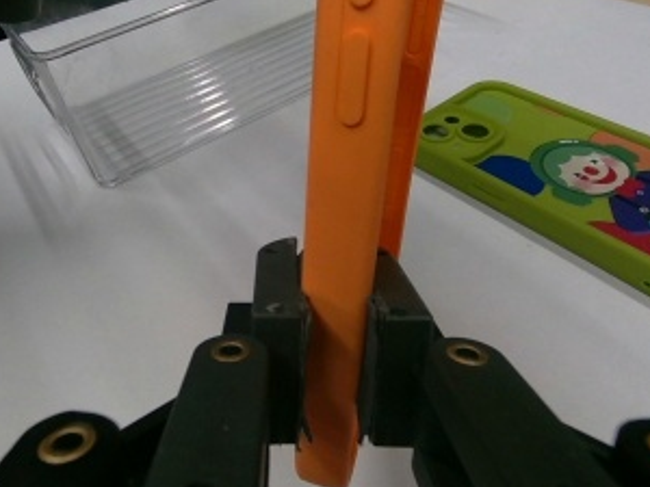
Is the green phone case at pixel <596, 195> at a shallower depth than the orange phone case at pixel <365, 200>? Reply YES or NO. NO
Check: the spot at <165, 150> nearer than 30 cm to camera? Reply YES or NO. YES
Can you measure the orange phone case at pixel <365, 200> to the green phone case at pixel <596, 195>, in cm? Approx. 16.8 cm
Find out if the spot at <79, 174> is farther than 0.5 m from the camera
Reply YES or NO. NO
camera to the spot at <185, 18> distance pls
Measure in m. Approx. 0.224 m
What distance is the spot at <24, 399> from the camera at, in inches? Approx. 6.3 in
